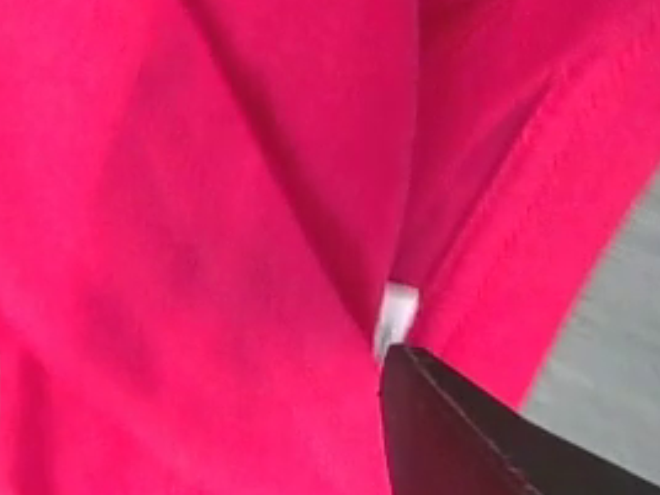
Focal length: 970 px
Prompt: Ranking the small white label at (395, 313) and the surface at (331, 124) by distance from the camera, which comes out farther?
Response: The small white label at (395, 313)

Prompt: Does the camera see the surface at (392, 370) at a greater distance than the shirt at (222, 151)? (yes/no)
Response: No

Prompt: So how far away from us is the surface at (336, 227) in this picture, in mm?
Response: 184 mm

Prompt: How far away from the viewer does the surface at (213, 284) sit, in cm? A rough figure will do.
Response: 19 cm

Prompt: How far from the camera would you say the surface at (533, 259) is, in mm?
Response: 202 mm

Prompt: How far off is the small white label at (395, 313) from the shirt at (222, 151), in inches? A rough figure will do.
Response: 2 in

